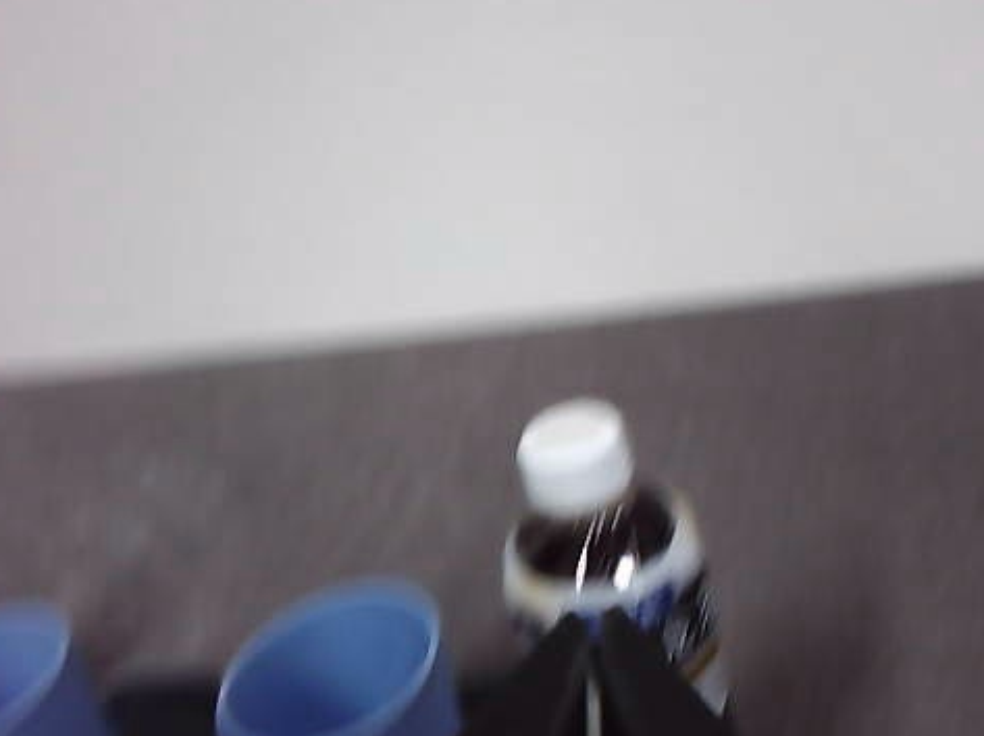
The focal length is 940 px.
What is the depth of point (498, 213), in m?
0.769
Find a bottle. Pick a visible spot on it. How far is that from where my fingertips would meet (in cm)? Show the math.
Where the fingertips would meet: pixel (596, 642), depth: about 12.3 cm
Bottle: pixel (606, 539), depth: about 26.7 cm
Forward = object depth - fingertip depth = 26.7 - 12.3 = 14.4 cm
Right of the fingertips: about 0.4 cm
Down from the fingertips: about 0.5 cm
Distance = sqrt(forward^2 + right^2 + down^2) = sqrt(14.4^2 + 0.4^2 + 0.5^2) = 14.4 cm
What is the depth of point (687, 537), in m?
0.277
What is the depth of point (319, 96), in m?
0.737
